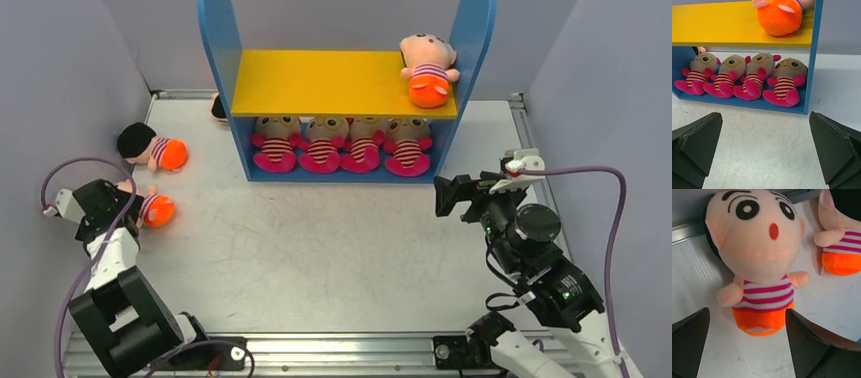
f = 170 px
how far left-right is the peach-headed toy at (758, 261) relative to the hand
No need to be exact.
It's 1 cm to the right.
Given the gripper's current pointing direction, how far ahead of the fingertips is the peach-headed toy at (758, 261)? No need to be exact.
It's 4 cm.
